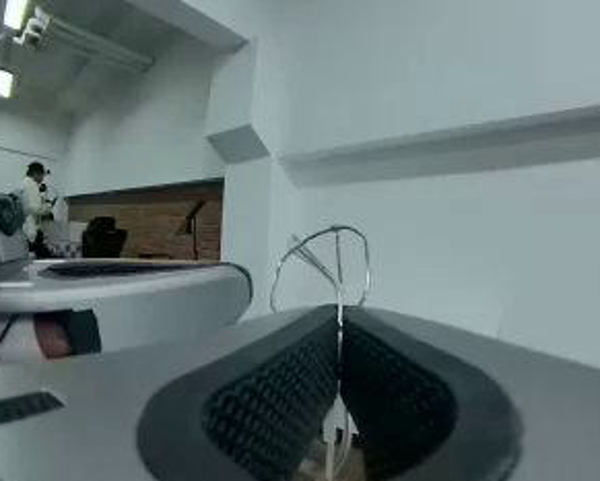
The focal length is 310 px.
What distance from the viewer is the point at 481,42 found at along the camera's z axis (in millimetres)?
879

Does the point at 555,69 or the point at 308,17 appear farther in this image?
the point at 308,17

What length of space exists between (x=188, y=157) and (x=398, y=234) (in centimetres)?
160.8

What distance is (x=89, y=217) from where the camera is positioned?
3923 mm

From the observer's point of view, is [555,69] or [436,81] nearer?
[555,69]

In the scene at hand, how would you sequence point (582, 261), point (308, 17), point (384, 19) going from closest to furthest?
point (582, 261) < point (384, 19) < point (308, 17)

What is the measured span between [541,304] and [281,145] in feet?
4.392

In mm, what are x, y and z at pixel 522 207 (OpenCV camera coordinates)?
(814, -85, 976)

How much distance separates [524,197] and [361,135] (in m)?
0.700

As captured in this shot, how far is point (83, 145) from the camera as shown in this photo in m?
4.196

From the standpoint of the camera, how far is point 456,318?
1.161 m

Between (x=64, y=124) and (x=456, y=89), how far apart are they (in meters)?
6.272

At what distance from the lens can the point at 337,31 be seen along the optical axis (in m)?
1.306

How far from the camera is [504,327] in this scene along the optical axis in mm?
1045

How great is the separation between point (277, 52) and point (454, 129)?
1.073 meters

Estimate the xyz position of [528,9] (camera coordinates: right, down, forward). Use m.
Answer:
(0.838, -0.815, 0.743)

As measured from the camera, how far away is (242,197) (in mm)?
1678

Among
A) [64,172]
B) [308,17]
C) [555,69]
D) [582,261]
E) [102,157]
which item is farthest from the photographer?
[64,172]

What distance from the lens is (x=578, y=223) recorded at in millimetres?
849

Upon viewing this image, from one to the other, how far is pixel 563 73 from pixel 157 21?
332.0cm

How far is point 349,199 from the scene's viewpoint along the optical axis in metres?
1.461

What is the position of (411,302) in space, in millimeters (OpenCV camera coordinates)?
(457, 274, 1285)

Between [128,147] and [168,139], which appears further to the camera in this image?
[128,147]
